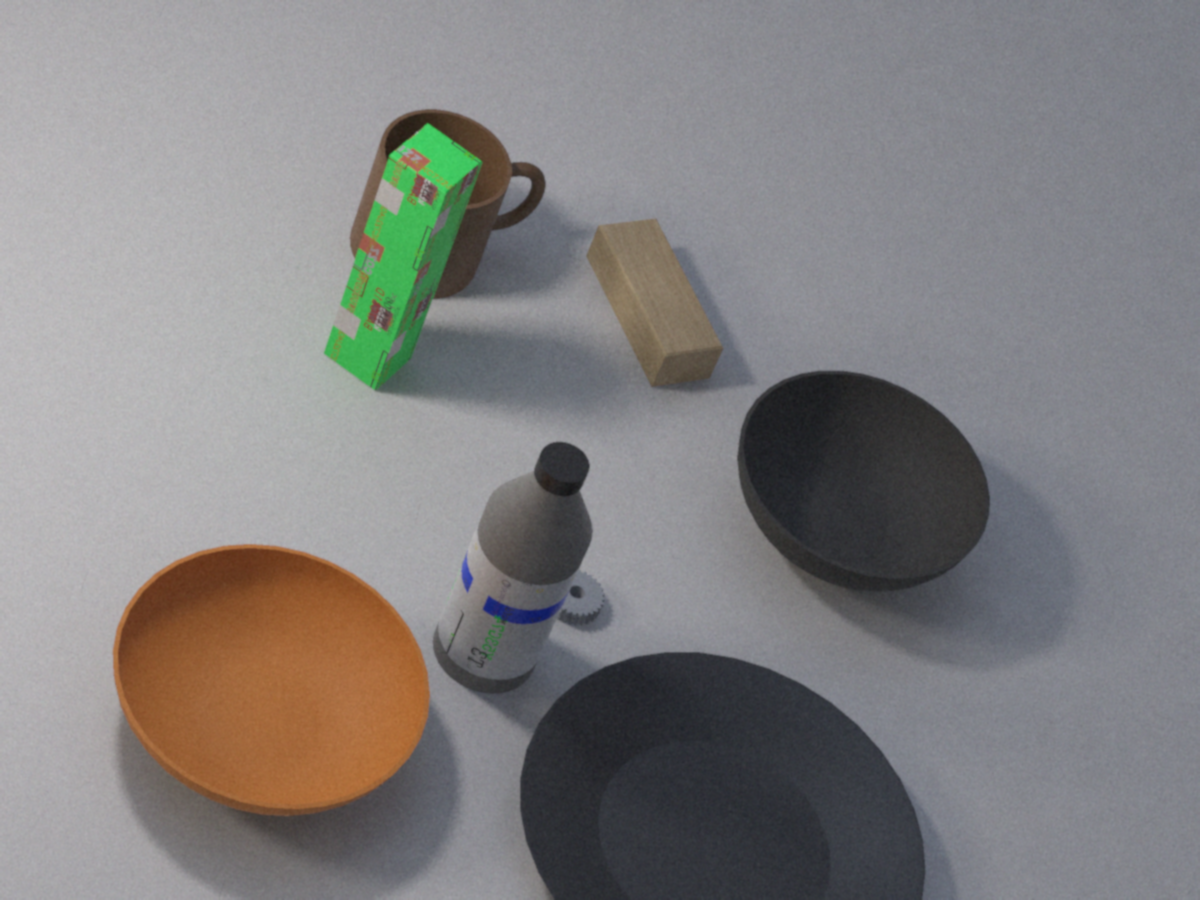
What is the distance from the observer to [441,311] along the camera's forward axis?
2335 mm

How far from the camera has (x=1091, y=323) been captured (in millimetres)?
2501

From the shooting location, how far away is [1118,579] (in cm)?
235.1

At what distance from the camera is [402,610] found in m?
2.168

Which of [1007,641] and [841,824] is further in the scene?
[1007,641]

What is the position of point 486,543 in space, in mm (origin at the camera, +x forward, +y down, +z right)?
(2063, 55, -66)

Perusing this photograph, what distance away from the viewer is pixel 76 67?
238.4 cm

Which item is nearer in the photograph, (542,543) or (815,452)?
(542,543)

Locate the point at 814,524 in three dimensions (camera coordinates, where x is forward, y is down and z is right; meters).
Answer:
(2.301, 0.049, 0.140)

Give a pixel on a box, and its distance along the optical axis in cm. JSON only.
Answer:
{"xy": [402, 255], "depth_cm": 218.8}

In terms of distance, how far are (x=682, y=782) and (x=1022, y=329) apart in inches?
19.96

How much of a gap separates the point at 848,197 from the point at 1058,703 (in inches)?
17.23

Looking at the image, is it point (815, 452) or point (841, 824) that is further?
point (815, 452)

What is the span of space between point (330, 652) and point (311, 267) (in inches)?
12.63

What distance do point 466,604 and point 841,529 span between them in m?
0.315

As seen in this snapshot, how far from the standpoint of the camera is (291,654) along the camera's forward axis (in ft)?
6.946

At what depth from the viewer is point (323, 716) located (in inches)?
82.52

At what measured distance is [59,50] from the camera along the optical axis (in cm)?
238.9

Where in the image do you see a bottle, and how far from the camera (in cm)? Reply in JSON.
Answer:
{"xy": [516, 574], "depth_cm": 205.9}
